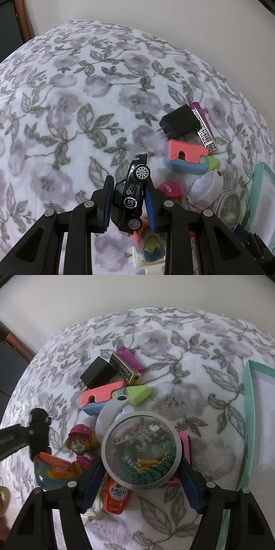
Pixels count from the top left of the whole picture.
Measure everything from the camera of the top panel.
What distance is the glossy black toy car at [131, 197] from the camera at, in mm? 94
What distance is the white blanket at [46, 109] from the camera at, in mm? 188
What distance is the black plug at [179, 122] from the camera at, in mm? 185
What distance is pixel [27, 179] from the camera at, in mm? 140
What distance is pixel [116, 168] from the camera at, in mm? 172
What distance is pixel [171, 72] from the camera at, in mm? 268
